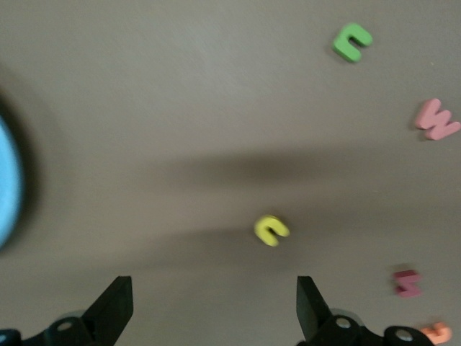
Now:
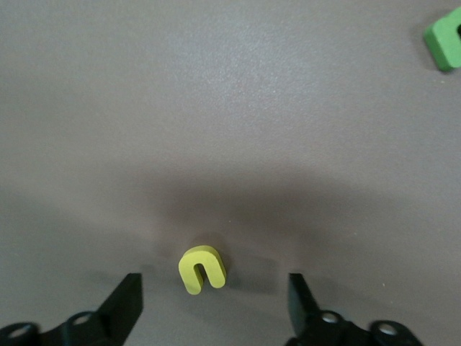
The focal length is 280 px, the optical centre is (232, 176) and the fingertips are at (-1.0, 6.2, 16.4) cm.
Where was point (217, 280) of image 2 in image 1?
[284, 232]
